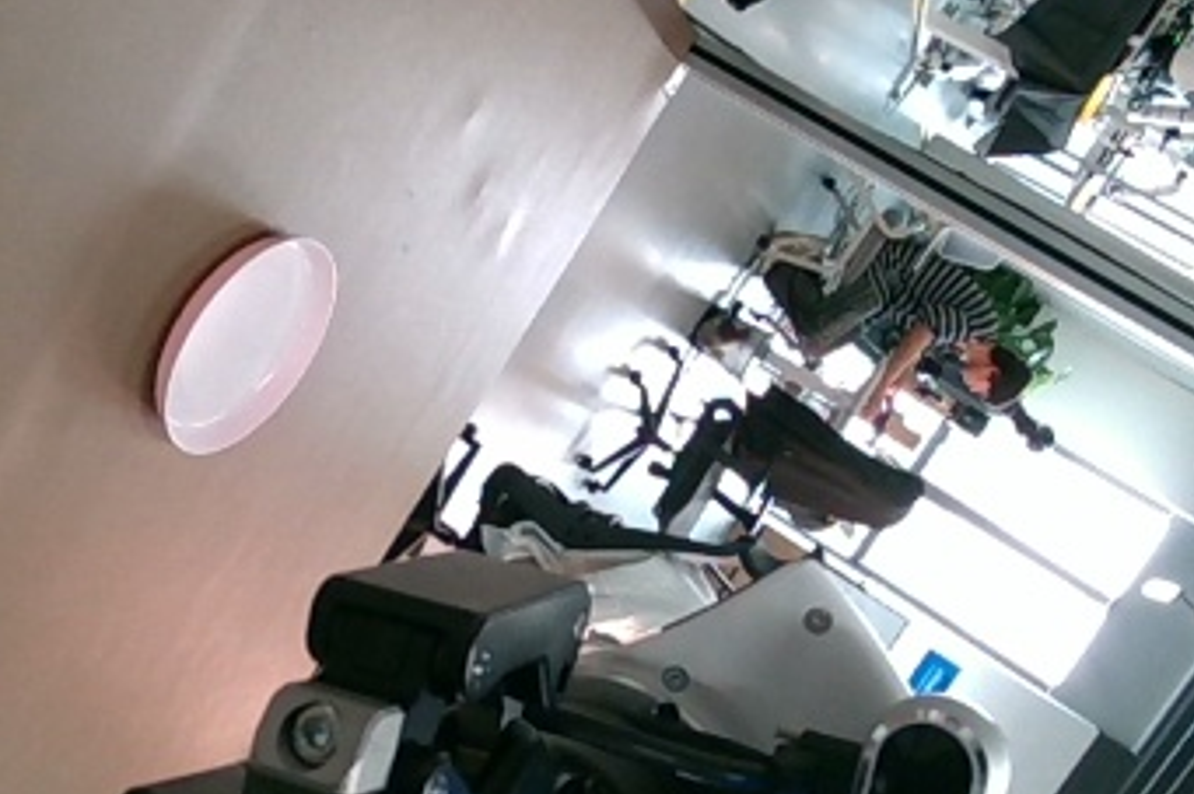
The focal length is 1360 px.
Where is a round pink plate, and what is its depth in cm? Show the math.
Location: (246, 341)
Endpoints: (177, 444), (305, 240)
Size in the image = sqrt((305 - 177)**2 + (444 - 240)**2) = 241 px
Actual size ~ 18.1 cm
Distance from the camera = focal length * actual size / size in the image = 1360 * 18.1 / 241 = 102.1 cm
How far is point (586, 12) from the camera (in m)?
1.226
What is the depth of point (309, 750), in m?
0.298
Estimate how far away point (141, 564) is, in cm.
110.8
